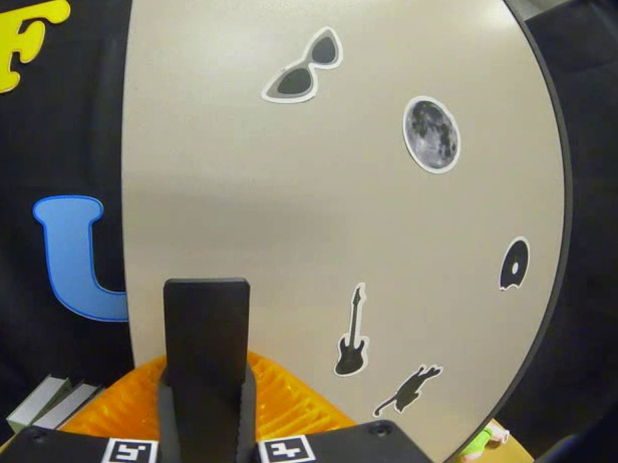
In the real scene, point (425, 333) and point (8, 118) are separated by 65.9 cm, point to point.
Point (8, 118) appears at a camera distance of 32.7 cm.
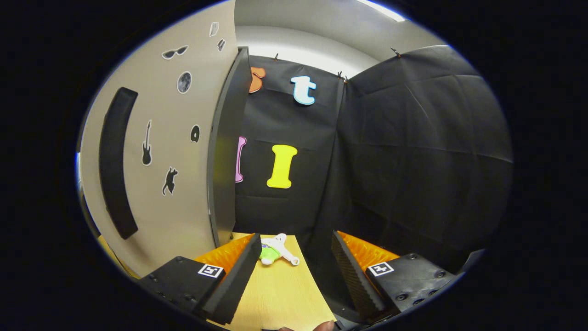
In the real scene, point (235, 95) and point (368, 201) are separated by 74.6 cm, point to point.
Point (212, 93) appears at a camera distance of 26.6 cm.
